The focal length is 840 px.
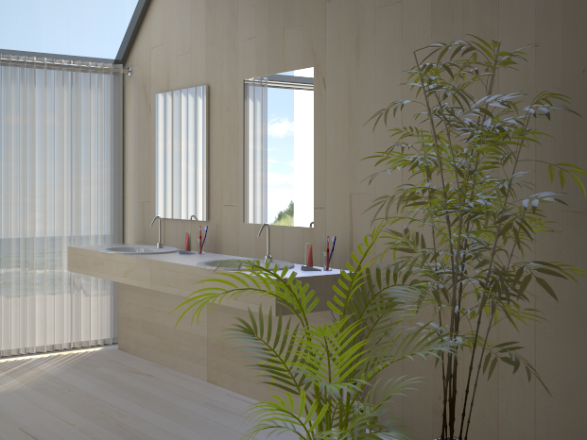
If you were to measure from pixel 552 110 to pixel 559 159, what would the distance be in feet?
0.63

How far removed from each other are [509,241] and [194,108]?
253 cm

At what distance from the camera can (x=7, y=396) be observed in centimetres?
471

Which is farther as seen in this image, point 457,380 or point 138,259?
point 138,259

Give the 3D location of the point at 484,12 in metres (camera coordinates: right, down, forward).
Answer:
(0.81, -0.88, 3.61)

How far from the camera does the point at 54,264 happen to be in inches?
229

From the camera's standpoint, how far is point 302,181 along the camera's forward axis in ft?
15.1

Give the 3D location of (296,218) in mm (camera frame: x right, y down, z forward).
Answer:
(13, -9, 4645)

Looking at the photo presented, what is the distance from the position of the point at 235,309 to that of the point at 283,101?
123 cm

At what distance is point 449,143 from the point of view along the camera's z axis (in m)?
2.87

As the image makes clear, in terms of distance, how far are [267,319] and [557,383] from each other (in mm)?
1717

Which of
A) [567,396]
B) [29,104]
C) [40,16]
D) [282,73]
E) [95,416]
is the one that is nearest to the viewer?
[567,396]

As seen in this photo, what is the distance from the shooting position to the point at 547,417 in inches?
135

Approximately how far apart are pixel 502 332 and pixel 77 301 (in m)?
3.39

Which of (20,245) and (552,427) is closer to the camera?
(552,427)

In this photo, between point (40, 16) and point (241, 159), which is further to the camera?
point (40, 16)

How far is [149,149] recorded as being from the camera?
19.4 ft

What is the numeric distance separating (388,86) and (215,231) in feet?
5.58

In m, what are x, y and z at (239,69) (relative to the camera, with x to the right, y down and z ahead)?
(-0.33, -0.91, 5.03)

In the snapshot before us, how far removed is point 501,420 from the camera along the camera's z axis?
11.9ft

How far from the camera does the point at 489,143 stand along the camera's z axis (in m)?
2.81

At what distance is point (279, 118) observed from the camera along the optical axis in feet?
15.6

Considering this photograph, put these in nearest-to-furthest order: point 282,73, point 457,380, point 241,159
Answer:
point 457,380 → point 282,73 → point 241,159
